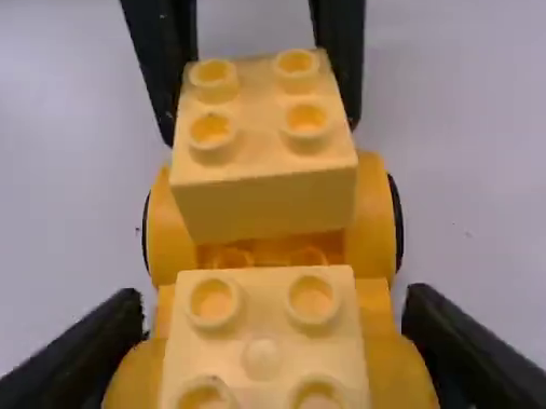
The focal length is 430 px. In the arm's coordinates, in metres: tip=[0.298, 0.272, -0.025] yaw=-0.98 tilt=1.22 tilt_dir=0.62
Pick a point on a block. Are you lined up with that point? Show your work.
Block: pixel (265, 161)
Spot straight below the gripper: (276, 310)
Offset right in the image ≈ 0.001 m
Offset up in the image ≈ 0.010 m
Image right, in the arm's axes = (cos(yaw), sin(yaw)) = (cos(-0.98), sin(-0.98)) = (0.557, -0.830)
Image up, in the arm's axes = (-sin(yaw), cos(yaw)) = (0.830, 0.557)
Move = offset right × image right + offset up × image up = 0.001 × (0.557, -0.830) + 0.010 × (0.830, 0.557) = (0.009, 0.005) m
Goal = tip + move = (0.298, 0.272) + (0.009, 0.005) = (0.307, 0.277) m
Length of the move = √(0.009² + 0.005²) = 0.010 m
Lined up (within 0.02 m)? 0.010 < 0.02, so yes
